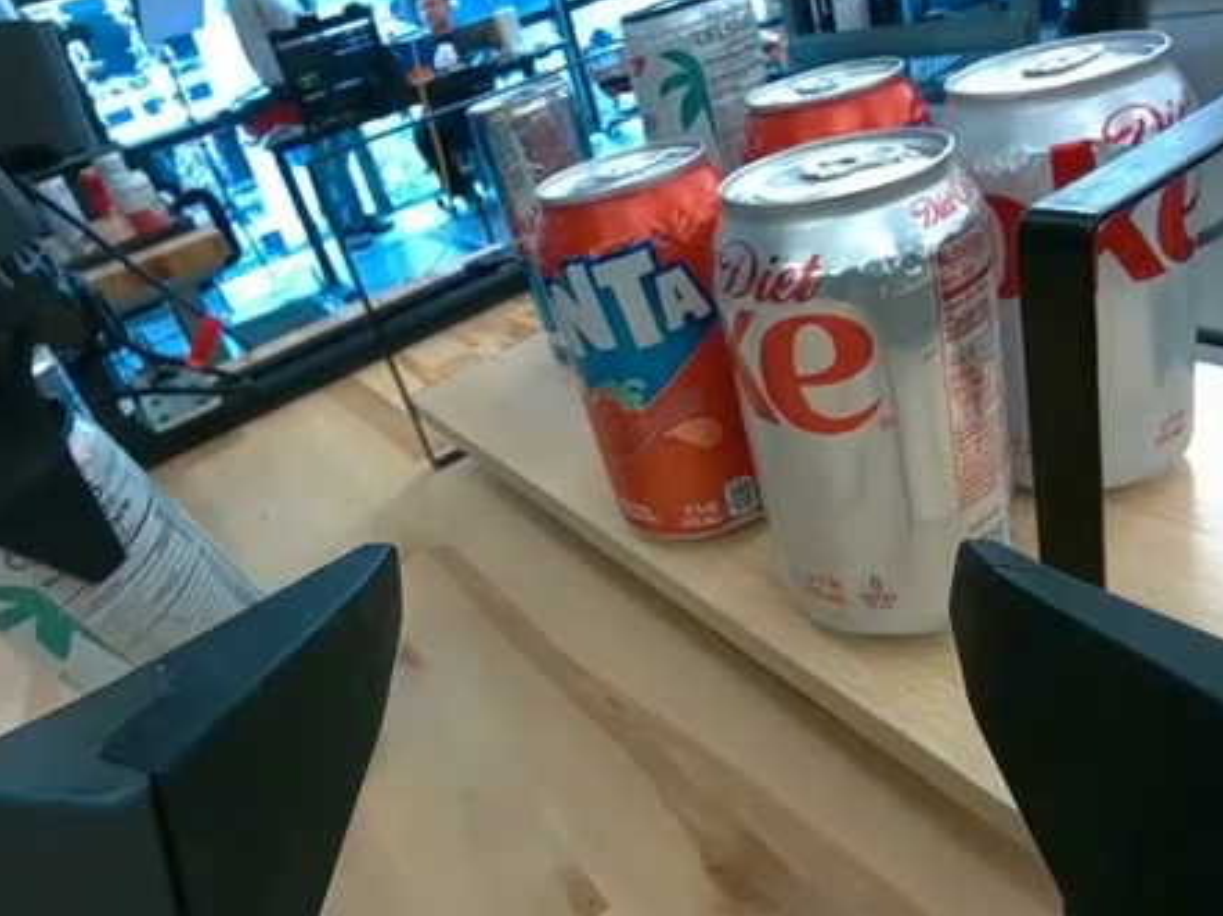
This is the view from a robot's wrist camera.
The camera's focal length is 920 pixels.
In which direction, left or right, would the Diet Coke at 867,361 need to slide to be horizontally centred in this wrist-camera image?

left

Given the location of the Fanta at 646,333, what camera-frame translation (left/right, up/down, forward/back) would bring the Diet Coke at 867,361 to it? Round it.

left by 5 cm, then up by 1 cm, then forward by 7 cm

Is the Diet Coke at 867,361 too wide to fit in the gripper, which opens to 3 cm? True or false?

true

